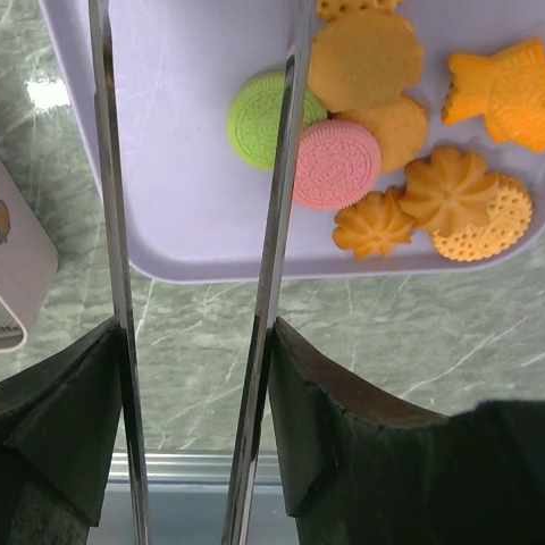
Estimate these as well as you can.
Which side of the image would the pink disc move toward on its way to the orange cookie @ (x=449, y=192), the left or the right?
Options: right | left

right

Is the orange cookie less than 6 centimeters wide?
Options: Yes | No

Yes

